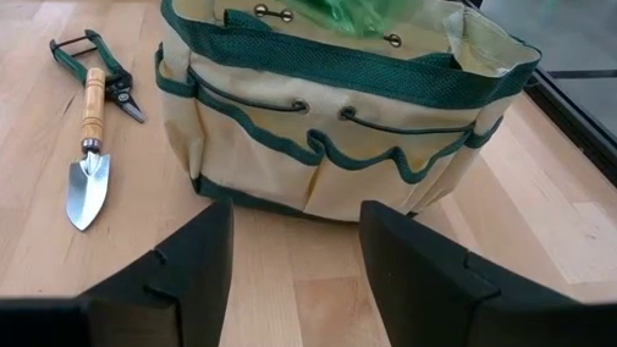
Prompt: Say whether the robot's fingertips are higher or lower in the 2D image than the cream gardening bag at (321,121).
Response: lower

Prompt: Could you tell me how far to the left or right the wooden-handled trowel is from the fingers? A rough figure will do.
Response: left by 15 centimetres

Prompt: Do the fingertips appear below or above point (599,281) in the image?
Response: above

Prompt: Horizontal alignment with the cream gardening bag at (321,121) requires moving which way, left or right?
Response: right

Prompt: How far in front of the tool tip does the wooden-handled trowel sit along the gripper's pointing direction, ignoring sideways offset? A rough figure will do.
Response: 19 centimetres

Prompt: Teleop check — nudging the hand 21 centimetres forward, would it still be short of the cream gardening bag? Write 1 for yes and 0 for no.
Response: 0

